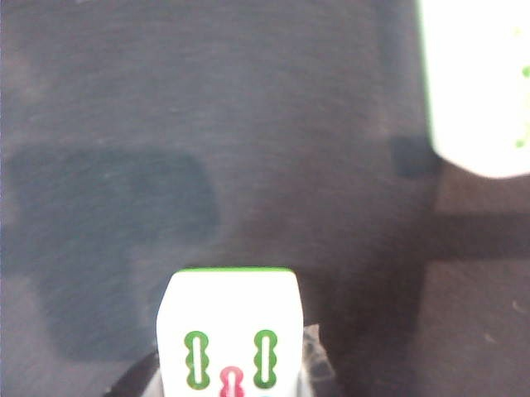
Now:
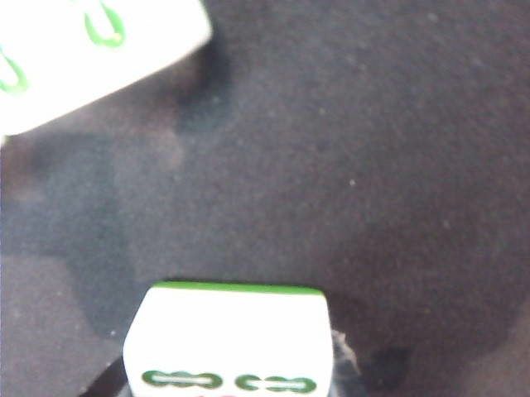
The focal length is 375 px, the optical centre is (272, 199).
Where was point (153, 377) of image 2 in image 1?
moved
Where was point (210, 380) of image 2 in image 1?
out of view
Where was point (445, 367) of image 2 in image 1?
out of view
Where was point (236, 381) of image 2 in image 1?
out of view
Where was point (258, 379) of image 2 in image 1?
out of view
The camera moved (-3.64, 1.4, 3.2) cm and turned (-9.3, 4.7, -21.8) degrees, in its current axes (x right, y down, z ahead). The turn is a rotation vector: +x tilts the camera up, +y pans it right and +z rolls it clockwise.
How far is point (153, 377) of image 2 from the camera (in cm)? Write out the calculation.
In image 1: it moved, so can't triangulate
Depth by eye ≈ 8.1 cm
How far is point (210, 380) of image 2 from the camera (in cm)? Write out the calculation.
In image 1: out of view, so can't triangulate
Depth by eye ≈ 8.1 cm
